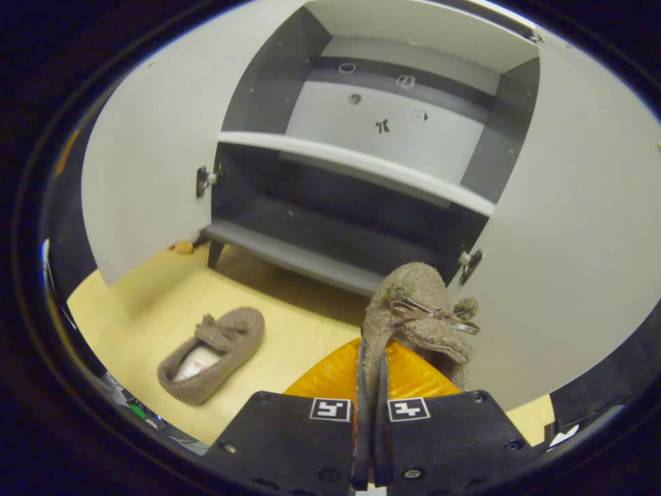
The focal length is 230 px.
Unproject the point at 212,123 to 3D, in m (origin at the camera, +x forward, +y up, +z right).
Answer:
(0.272, 0.233, -0.212)

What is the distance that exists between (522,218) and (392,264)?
26.8 centimetres

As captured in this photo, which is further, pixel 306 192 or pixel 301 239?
pixel 306 192

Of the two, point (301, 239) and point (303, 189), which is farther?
point (303, 189)

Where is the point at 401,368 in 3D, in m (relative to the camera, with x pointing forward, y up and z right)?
(0.095, -0.073, 0.035)

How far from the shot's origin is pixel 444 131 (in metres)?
0.415

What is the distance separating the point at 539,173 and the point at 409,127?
38.6cm

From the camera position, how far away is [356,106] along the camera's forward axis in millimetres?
451

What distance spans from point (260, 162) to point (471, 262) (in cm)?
49.3

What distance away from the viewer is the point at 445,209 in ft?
1.491

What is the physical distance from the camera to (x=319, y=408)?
61 mm

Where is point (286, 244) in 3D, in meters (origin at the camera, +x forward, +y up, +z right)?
(0.397, 0.007, -0.080)

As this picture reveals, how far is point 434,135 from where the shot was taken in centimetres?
43.0

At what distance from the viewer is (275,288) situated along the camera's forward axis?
0.465 metres

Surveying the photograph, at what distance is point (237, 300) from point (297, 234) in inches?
7.64

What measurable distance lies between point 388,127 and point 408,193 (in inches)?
8.01

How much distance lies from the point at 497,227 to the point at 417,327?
8.08 inches

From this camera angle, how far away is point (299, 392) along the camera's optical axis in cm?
7.9

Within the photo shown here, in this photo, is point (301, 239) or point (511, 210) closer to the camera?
point (511, 210)

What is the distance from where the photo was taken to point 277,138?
0.292m

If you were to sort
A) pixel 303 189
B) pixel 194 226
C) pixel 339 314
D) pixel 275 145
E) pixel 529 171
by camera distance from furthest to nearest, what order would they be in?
1. pixel 303 189
2. pixel 339 314
3. pixel 194 226
4. pixel 275 145
5. pixel 529 171

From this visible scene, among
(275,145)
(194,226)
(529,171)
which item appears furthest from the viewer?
(194,226)

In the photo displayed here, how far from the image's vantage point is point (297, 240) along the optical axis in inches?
16.42
